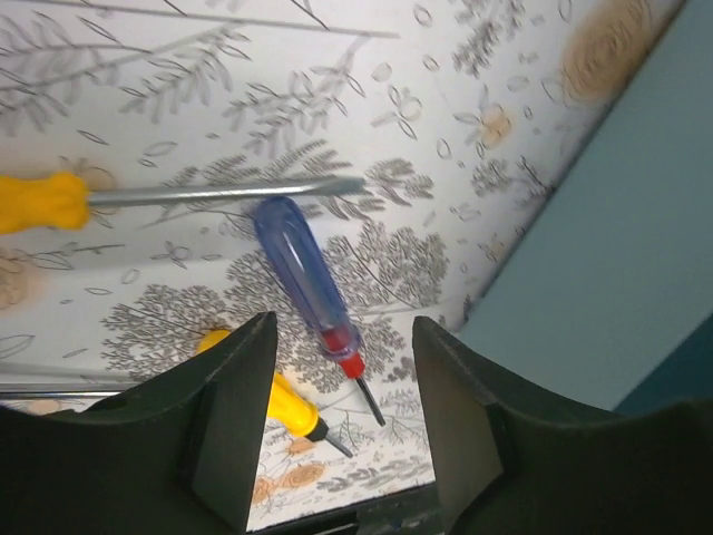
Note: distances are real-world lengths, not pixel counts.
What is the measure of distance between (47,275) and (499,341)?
195 millimetres

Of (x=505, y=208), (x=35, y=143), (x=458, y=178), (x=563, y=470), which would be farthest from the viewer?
(x=505, y=208)

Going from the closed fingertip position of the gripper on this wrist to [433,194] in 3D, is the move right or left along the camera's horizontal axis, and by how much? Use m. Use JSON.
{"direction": "right", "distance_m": 0.037}

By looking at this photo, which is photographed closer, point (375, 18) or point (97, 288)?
point (375, 18)

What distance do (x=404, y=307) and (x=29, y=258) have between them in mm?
155

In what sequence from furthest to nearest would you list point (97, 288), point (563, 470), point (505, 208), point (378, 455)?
point (378, 455) > point (505, 208) > point (97, 288) > point (563, 470)

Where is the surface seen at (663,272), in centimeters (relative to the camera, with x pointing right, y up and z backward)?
(11.6, 0.0, -15.8)

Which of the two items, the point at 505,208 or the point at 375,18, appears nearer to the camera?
the point at 375,18

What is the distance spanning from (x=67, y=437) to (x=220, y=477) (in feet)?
0.167

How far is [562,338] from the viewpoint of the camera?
7.48 inches

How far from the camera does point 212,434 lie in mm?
83

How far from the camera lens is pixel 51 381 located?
0.171m

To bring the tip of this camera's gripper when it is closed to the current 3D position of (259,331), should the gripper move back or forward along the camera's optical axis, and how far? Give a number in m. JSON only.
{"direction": "back", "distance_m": 0.025}

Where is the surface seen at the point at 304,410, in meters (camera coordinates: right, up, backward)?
(-0.021, -0.069, -0.217)

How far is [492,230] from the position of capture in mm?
208

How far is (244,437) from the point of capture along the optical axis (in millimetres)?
108

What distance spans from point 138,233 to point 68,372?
71 millimetres

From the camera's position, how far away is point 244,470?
0.108m

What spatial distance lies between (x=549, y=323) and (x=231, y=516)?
0.516 ft

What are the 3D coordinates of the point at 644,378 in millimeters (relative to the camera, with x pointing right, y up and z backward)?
(109, -39, -158)

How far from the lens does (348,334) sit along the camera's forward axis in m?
0.191

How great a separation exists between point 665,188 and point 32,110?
21.0 centimetres

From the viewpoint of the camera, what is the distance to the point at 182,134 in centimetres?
13.3

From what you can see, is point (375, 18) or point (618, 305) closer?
point (375, 18)

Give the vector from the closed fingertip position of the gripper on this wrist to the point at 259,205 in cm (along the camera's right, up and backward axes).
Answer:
(-3.0, 4.2, -0.7)

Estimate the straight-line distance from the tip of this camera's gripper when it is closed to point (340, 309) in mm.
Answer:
33

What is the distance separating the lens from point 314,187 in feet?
0.525
